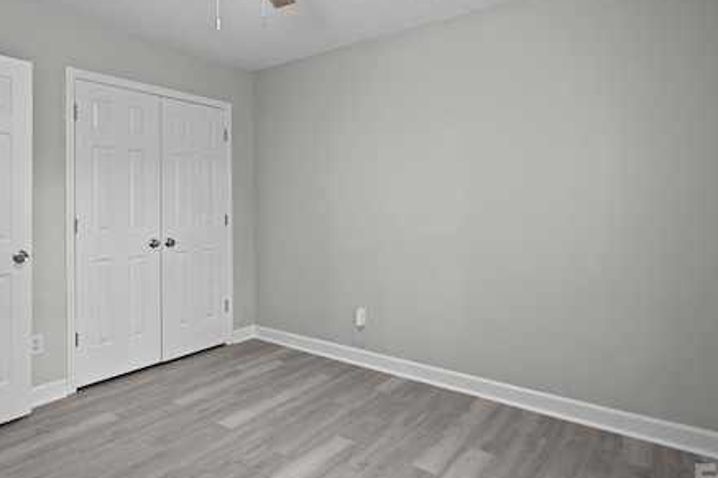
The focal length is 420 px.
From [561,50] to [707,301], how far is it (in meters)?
1.57

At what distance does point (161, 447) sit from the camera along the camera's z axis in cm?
230

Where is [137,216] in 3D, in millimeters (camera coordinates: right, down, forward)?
(-1732, -187, 3205)

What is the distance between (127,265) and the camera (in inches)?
125

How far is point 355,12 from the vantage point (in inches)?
109

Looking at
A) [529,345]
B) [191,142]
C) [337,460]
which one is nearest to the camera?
[337,460]

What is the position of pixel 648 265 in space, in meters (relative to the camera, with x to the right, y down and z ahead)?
(1.55, 0.13, 2.39)

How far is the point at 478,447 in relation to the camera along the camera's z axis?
7.78 ft

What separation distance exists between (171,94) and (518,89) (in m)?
2.64

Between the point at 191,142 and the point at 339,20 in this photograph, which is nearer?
the point at 339,20

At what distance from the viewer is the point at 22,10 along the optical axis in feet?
8.20

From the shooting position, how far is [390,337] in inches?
133

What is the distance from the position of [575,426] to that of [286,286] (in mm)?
2447

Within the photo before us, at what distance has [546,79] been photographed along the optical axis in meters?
2.59

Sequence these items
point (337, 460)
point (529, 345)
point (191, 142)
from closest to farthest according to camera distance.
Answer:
point (337, 460)
point (529, 345)
point (191, 142)

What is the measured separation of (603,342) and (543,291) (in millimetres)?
408

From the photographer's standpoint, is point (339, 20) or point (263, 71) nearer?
point (339, 20)

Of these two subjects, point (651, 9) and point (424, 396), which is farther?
point (424, 396)

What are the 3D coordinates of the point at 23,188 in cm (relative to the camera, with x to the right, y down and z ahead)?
(-207, -32, 249)

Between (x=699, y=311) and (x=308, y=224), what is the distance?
2.70 meters

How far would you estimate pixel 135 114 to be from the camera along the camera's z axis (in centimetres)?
312

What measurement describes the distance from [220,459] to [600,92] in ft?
9.38

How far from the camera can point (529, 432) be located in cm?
252
